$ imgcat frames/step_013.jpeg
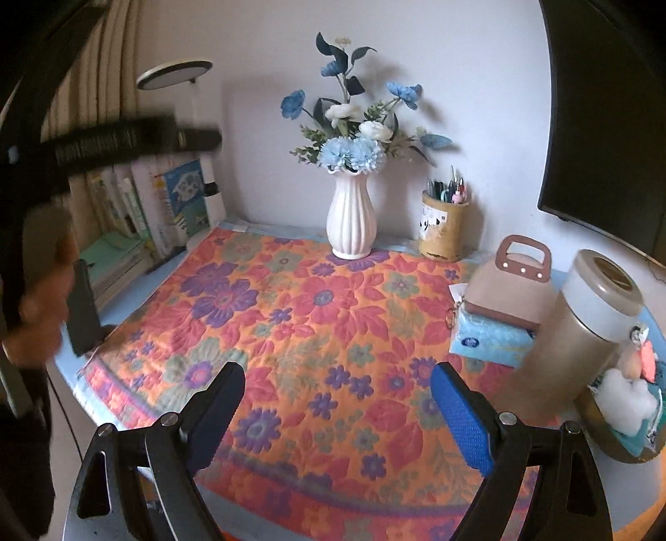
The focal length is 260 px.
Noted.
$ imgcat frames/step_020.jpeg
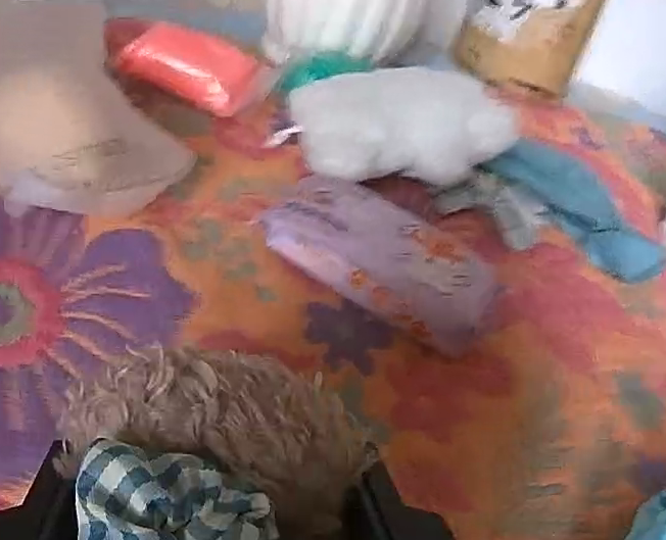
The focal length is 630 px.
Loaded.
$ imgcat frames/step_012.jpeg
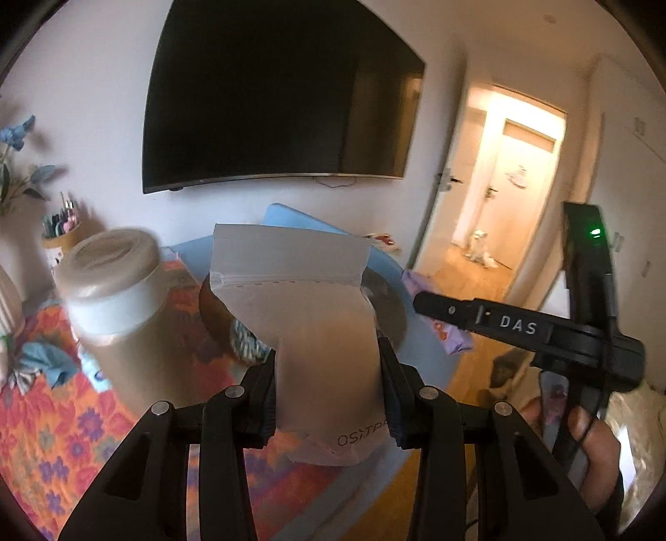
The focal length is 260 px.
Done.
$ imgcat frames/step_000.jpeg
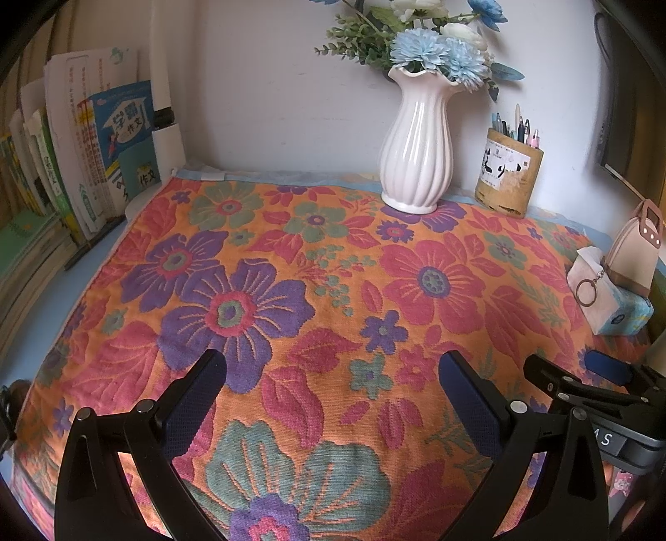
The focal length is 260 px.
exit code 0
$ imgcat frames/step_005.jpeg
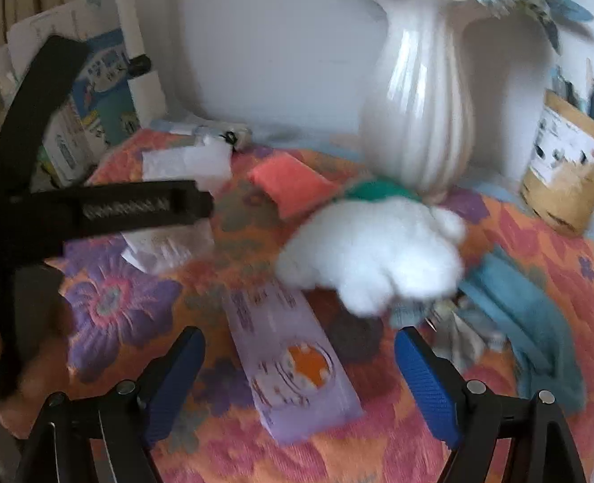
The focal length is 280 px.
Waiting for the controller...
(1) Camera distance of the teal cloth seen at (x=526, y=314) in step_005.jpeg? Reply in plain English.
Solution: Looks like 4.4 inches.
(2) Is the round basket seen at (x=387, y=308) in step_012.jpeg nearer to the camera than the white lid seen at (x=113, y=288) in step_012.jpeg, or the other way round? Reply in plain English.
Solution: That's the white lid.
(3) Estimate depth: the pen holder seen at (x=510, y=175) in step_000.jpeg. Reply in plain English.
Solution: The depth is 11.0 inches.
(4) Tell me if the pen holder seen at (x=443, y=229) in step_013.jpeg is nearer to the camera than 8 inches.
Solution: no
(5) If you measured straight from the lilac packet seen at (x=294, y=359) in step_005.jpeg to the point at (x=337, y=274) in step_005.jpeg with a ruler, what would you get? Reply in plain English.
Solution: Straight line: 1.7 inches.
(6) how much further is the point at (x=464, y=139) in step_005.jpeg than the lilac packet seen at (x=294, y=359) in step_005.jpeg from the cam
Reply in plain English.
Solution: About 1.9 inches further away.
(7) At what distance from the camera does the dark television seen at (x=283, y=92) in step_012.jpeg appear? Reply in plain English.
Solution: Maybe 16.3 inches.
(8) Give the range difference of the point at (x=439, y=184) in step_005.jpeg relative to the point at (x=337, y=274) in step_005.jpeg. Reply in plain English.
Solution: Just about 2.4 inches.
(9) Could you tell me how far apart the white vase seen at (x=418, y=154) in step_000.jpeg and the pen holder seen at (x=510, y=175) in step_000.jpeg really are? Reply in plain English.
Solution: Close to 6.7 inches.
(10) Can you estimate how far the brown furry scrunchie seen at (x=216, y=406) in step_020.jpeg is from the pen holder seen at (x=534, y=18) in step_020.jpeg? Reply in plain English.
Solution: It comes to 15.4 inches.
